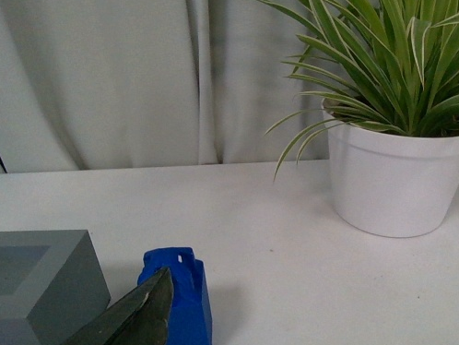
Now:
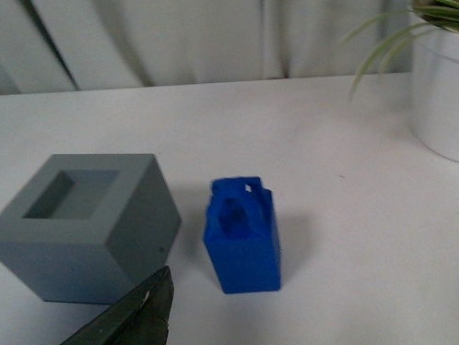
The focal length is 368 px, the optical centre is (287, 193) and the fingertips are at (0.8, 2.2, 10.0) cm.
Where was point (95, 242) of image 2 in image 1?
[15, 316]
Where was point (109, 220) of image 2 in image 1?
[33, 294]
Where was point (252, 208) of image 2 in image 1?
[183, 276]
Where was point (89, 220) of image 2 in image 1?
[11, 295]
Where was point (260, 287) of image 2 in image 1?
out of view
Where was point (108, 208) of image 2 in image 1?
[33, 282]
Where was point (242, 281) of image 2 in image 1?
out of view
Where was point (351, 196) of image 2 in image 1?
[279, 269]
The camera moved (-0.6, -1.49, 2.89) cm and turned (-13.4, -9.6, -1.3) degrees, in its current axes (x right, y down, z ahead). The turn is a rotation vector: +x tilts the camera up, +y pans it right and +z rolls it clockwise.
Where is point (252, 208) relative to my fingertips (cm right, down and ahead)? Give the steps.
Same point in image 1: (183, 276)
Lens distortion: small
Corrected for the turn = (183, 276) rotated by (13.4, 9.6, 1.3) degrees = (248, 186)
Parallax in y = 186 − 208 = -22 px
Pixels from centre = 186 − 193 = -7 px
Depth = (focal length × move down − pixels from centre × move ahead) ÷ parallax = (368 × (-1.49) − (-7) × 2.89) ÷ (-22) = (-548.32 − (-20.23)) ÷ (-22) = -528.09 ÷ (-22) = 24.0 cm
Right of the camera = (x − centre x) × depth ÷ focal length = (252 − 287) × 24.0 ÷ 368 = -2.3 cm
Down from the camera = (y − centre y) × depth ÷ focal length = (208 − 193) × 24.0 ÷ 368 = 1.0 cm
Offset = (right, down, depth) − fingertips = (-2.3, 1.0, 24.0) − (0.8, 2.2, 10.0) = (-3.1, -1.2, 14.0) cm
Between the fingers? no
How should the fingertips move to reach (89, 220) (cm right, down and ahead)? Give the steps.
Same point in image 1: (11, 295)
Lens distortion: small, but the shift is too small to rely on once the turn is undone
Depth by eye ≈ 24.3 cm
Right of the camera = (x − centre x) × depth ÷ focal length = (89 − 287) × 24.3 ÷ 368 = -13.1 cm
Down from the camera = (y − centre y) × depth ÷ focal length = (220 − 193) × 24.3 ÷ 368 = 1.8 cm
Offset = (right, down, depth) − fingertips = (-13.1, 1.8, 24.3) − (0.8, 2.2, 10.0) = (-13.9, -0.4, 14.3) cm
Between the fingers? no
